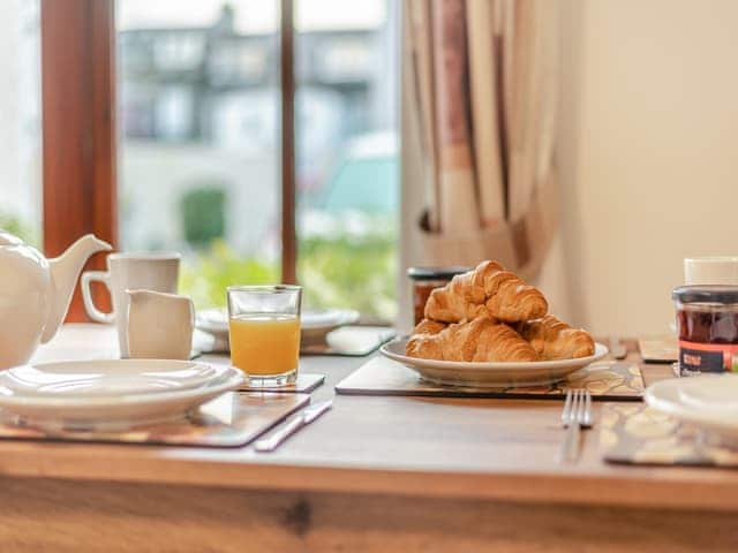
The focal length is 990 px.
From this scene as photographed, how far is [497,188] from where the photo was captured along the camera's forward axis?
79.7 inches

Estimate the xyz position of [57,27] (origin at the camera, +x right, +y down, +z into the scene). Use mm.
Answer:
(-775, -620, 2469)

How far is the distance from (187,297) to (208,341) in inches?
13.8

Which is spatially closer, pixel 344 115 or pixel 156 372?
pixel 156 372

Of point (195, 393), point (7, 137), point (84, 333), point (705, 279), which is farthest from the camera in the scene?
point (7, 137)

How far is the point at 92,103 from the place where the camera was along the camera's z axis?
2.50m

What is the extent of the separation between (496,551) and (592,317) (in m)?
1.42

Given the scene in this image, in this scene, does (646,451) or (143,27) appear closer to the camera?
(646,451)

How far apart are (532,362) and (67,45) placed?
5.90 ft

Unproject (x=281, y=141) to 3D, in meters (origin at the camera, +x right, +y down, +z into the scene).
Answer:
(-0.21, -0.32, 2.34)

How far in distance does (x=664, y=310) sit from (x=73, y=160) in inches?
58.1

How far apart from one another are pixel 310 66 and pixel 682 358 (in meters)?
4.74

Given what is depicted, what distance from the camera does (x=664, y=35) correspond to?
80.6 inches

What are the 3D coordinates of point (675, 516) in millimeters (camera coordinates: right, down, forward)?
(235, 185, 763)

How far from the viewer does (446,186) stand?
2.03 metres

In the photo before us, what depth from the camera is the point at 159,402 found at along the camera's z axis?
88cm

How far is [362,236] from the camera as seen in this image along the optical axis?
466 centimetres

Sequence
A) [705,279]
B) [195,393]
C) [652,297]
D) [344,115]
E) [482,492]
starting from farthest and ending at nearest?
[344,115], [652,297], [705,279], [195,393], [482,492]

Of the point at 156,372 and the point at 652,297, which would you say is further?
the point at 652,297

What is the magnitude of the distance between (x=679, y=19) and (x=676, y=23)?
0.04 feet

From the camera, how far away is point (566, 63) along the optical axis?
209 cm

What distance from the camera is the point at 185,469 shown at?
80cm

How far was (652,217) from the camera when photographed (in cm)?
209
